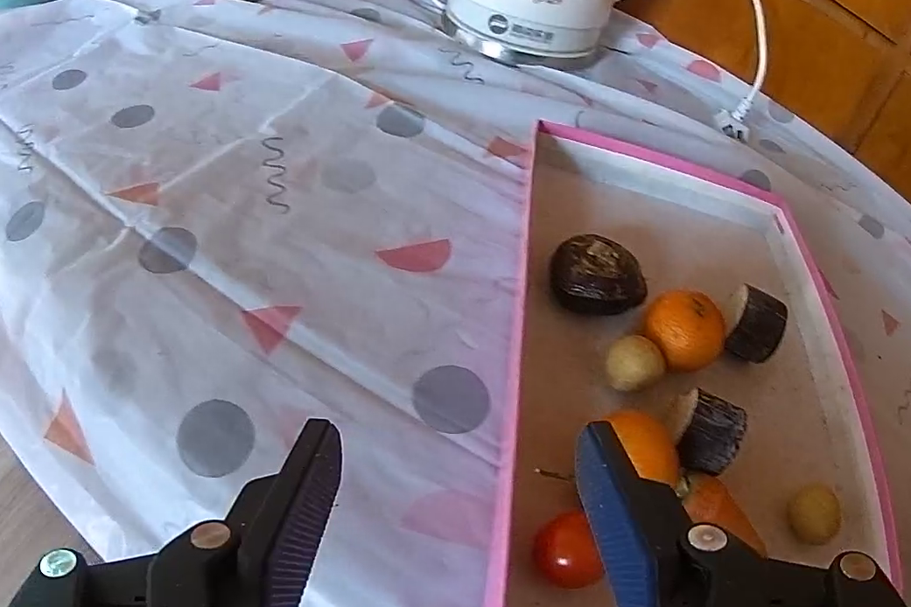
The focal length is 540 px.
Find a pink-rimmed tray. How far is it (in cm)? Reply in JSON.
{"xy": [705, 230], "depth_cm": 31.8}
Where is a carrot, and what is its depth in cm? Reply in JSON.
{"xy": [711, 503], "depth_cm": 17.7}
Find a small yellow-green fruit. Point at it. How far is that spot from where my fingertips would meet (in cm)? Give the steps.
Where the fingertips would meet: pixel (455, 431), depth: about 13.1 cm
Small yellow-green fruit: pixel (633, 360), depth: about 21.4 cm
Forward = object depth - fingertip depth = 21.4 - 13.1 = 8.3 cm
Right of the fingertips: about 7.3 cm
Down from the fingertips: about -0.6 cm
Total distance = sqrt(forward^2 + right^2 + down^2) = sqrt(8.3^2 + 7.3^2 + (-0.6)^2) = 11.1 cm
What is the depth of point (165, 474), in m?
0.171
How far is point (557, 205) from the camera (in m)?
0.302
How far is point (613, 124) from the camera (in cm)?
35.4
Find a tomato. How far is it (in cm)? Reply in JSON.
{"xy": [564, 550], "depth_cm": 15.3}
